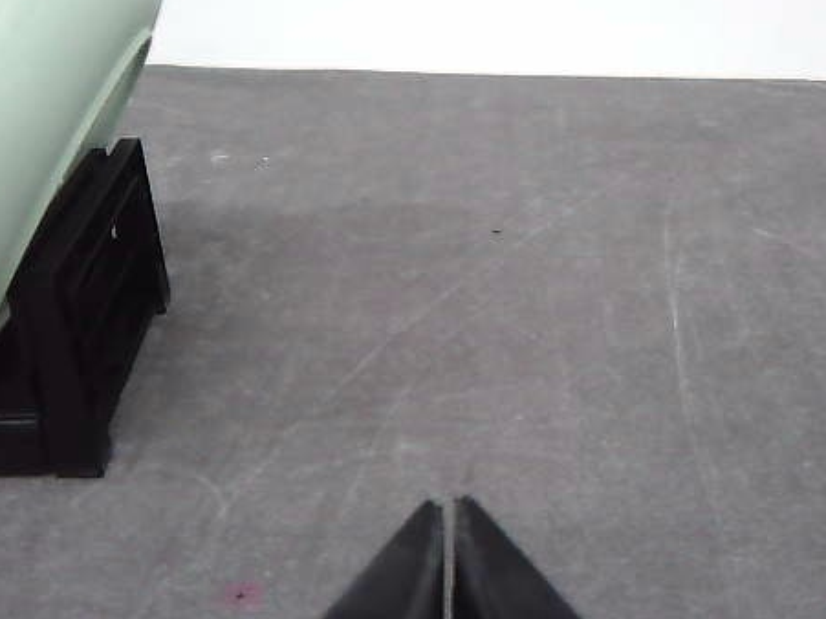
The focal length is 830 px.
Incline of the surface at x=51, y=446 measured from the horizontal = 87°
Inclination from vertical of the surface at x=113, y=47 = 15°
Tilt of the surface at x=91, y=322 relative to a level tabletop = 88°
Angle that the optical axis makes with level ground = 33°
